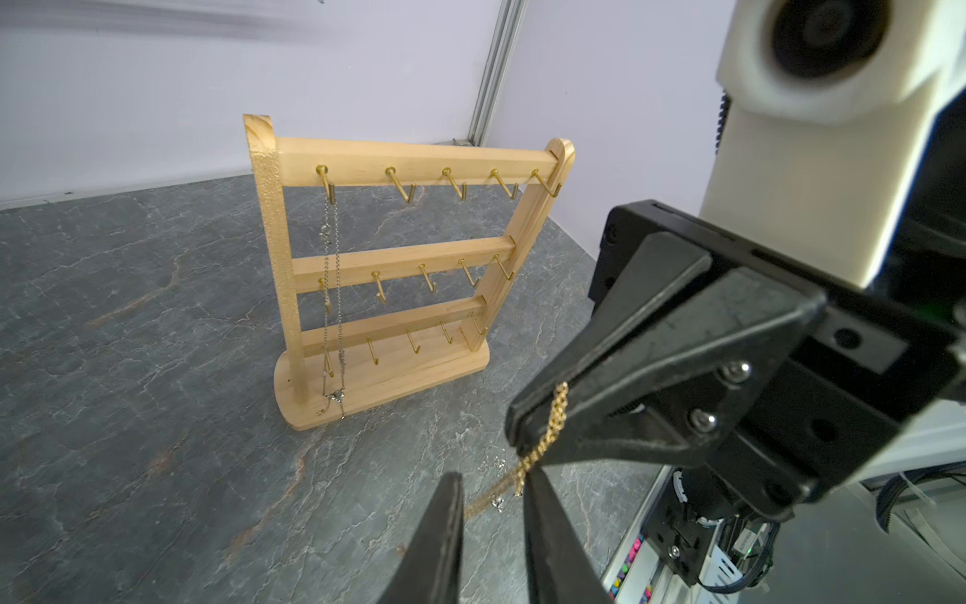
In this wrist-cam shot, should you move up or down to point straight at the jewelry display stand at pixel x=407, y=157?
It has to go up to point at the jewelry display stand at pixel x=407, y=157.

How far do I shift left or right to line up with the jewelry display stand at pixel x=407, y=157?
51 millimeters left, approximately.

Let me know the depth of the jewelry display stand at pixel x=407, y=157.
Somewhere near 219 millimeters.

